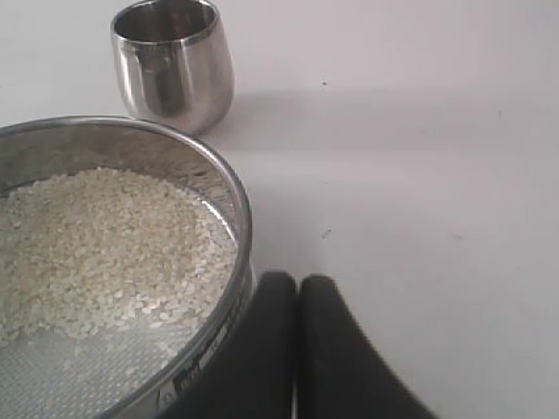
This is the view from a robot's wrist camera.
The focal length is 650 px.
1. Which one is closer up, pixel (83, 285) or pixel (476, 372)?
Pixel (476, 372).
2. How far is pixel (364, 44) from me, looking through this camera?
~519 mm.
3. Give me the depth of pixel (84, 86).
~502 mm.
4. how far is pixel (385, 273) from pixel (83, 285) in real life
~154 mm.
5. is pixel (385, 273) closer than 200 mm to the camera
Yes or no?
No.
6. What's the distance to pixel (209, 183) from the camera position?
~340 mm.
